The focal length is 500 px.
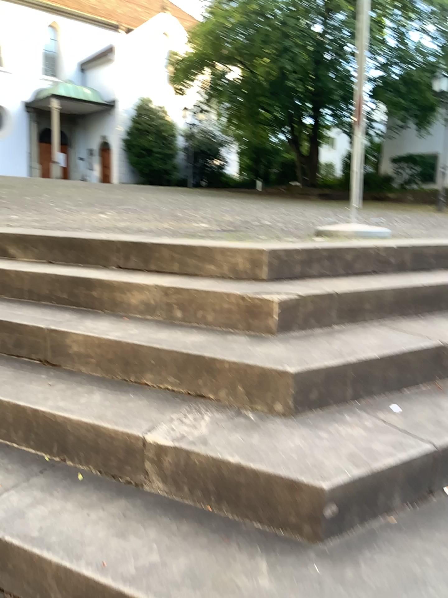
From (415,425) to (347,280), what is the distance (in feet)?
3.09

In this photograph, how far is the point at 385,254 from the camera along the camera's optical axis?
2.68 meters

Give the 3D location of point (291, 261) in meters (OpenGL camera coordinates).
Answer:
(0.32, 0.14, -2.36)

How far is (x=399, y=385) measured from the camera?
1694mm

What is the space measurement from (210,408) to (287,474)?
15.1 inches

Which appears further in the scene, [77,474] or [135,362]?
[135,362]

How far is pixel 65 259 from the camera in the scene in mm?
2559

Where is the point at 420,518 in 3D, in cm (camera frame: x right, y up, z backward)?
(49, -57, -126)

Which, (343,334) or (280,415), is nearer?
(280,415)

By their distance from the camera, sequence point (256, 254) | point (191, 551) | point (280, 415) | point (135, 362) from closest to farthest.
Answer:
point (191, 551)
point (280, 415)
point (135, 362)
point (256, 254)

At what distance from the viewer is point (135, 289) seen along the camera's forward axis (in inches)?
85.4

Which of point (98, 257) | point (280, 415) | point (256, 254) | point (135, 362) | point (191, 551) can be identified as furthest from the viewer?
point (98, 257)

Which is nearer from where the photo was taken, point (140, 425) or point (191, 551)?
point (191, 551)

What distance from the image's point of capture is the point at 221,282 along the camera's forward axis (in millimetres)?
2139

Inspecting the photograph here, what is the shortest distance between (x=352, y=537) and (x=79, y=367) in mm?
1109

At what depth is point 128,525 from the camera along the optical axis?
46.7 inches

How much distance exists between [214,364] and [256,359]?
0.14 metres

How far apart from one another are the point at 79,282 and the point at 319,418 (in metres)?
1.35

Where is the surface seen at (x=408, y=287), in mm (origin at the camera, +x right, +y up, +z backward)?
(921, 25, -2486)

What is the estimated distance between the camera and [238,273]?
2271 mm

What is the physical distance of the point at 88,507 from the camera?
4.15 feet

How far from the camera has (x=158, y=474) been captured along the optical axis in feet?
4.49

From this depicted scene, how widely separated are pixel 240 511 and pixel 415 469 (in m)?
0.47
